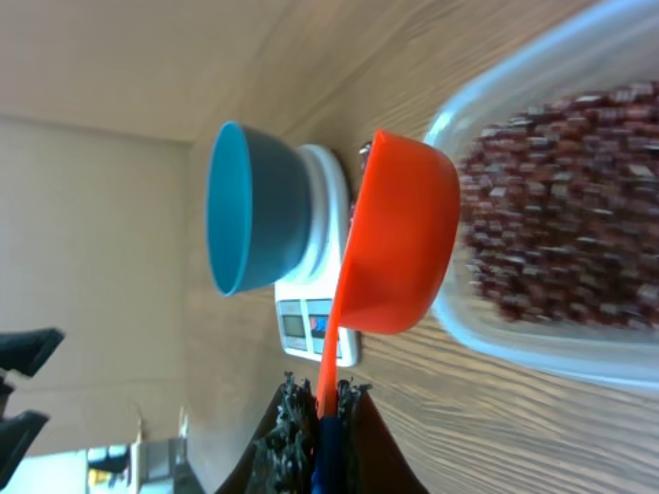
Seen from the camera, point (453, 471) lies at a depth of 29.5 centimeters.
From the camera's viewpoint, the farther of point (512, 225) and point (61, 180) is point (61, 180).
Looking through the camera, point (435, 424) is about 31.1 centimeters away.
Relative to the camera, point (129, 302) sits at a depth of 111.8 centimeters.
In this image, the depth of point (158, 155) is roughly 116.3 centimeters.
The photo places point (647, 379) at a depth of 12.7 centimeters.
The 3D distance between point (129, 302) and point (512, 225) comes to 110.0 centimeters.
